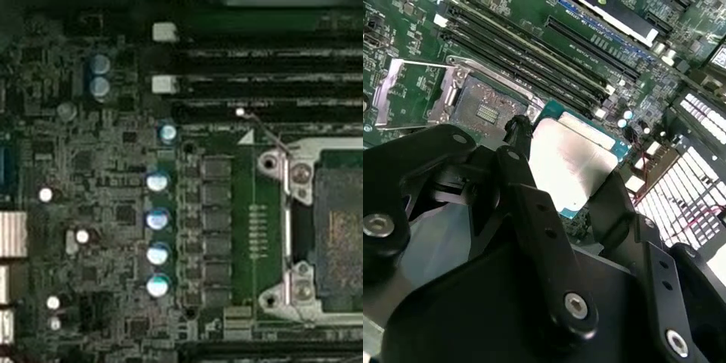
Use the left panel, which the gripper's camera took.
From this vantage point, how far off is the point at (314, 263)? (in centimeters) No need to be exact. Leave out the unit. 29
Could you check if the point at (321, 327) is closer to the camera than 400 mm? Yep
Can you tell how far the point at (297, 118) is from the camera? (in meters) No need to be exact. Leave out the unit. 0.29
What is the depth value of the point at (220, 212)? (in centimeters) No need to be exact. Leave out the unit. 29
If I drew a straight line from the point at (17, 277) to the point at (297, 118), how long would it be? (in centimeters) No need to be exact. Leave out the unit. 13
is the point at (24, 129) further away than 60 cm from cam Nope
